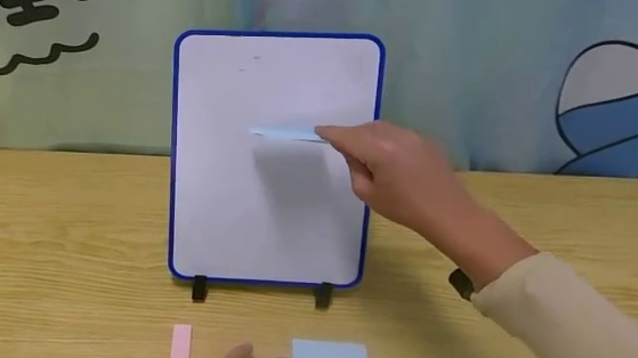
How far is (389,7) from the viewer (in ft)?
2.074

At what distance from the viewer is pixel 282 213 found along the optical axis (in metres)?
0.618

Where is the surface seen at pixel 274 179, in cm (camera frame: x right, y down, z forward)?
(-4.7, 0.0, 60.9)

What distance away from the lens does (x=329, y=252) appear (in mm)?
637

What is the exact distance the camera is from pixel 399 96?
2.427 ft

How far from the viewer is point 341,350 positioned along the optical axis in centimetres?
63.7

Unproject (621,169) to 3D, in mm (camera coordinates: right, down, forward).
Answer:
(399, -17, 892)

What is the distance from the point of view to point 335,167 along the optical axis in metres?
0.622

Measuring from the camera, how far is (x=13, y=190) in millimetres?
713

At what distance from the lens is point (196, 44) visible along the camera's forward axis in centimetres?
57.9

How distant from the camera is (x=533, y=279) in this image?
0.438 meters

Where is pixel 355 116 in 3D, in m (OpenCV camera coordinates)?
(0.036, -0.072, 0.617)

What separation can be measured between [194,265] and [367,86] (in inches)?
10.98

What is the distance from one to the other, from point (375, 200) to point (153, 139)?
37.4cm
